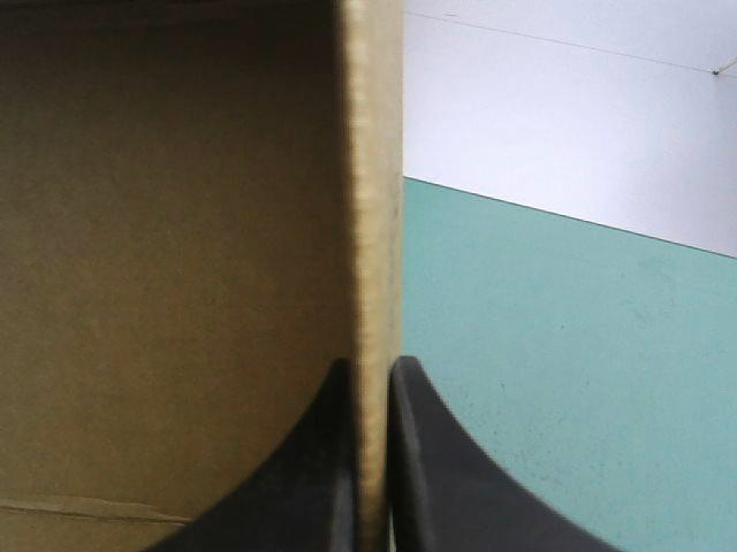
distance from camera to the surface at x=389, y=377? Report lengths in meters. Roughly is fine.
The surface at x=389, y=377 sits about 0.11 meters away.
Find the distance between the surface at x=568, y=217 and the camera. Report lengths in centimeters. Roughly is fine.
I'd estimate 63 centimeters.
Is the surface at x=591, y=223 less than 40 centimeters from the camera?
No
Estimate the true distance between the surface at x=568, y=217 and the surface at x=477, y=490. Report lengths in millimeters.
About 595 millimeters, straight-line.
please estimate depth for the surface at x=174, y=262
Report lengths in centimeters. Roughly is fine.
That's 18 centimeters.
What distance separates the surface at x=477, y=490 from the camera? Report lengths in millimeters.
Roughly 73 millimeters.
